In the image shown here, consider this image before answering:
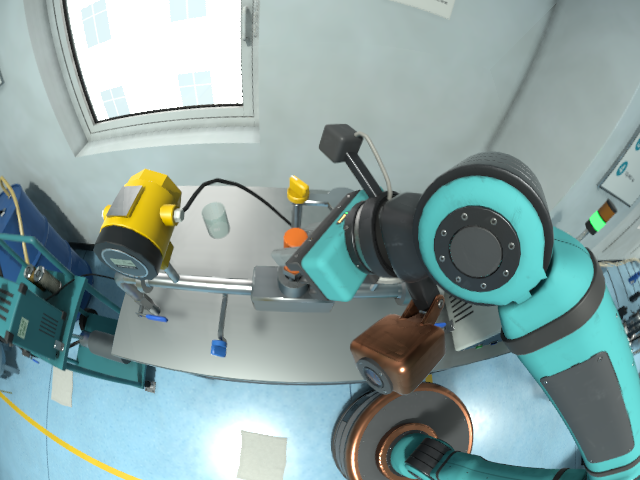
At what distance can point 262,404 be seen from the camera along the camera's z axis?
1.11 meters

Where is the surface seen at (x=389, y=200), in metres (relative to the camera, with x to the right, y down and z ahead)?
(0.050, -0.028, 0.176)

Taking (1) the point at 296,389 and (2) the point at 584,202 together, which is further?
(1) the point at 296,389

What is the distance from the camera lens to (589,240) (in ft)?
2.41

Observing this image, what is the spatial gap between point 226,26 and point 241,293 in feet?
24.55

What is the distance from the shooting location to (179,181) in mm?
1011

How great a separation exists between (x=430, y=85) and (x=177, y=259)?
0.96 meters

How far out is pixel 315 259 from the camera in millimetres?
184

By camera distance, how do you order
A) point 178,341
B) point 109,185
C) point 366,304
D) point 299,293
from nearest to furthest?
point 299,293
point 178,341
point 366,304
point 109,185

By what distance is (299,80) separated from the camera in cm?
69.2

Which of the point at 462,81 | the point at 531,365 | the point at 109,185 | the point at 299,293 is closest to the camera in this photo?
the point at 531,365

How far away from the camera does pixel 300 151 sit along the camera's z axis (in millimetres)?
931

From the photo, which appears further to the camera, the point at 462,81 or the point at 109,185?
the point at 109,185

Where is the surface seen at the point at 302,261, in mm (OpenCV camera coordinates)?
(-14, 17, 196)

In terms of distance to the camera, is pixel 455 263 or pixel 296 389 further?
pixel 296 389

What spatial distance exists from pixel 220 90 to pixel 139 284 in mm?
7903

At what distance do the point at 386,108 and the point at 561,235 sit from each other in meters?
0.81

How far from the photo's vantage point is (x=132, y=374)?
37.36 inches

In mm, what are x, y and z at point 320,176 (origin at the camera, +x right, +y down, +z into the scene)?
(2, -268, 1039)

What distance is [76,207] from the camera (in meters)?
1.06

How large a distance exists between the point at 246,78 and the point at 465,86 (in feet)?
2.62

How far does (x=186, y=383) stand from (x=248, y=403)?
36.9 cm

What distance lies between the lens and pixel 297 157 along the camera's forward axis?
95.4 cm
